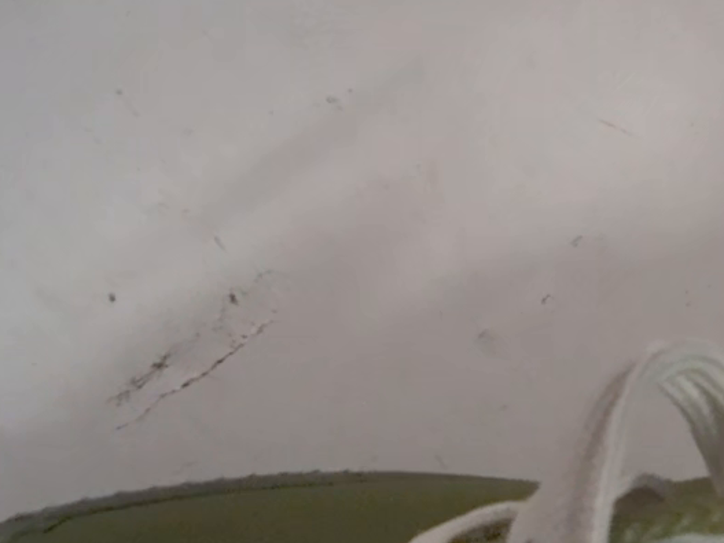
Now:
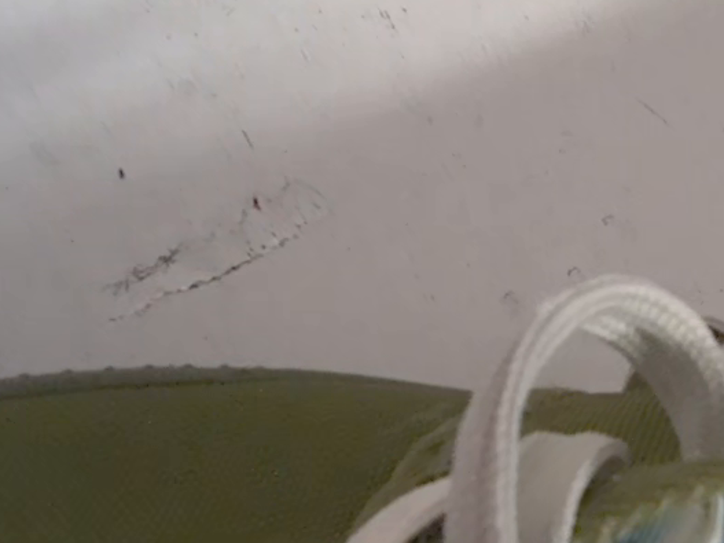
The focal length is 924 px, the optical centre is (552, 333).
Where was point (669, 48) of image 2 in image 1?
[622, 59]
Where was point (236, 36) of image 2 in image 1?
[198, 152]
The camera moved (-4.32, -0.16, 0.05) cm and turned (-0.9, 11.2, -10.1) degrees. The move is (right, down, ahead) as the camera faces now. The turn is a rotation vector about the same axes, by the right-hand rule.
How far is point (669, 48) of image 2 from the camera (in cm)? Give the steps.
In image 1: (622, 59)
Lens distortion: small, but non-square pixels can throw off triangulation
Depth ≈ 21.9 cm
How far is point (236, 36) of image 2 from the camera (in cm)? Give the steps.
In image 1: (198, 152)
Lens distortion: small, but non-square pixels can throw off triangulation
Depth ≈ 17.7 cm
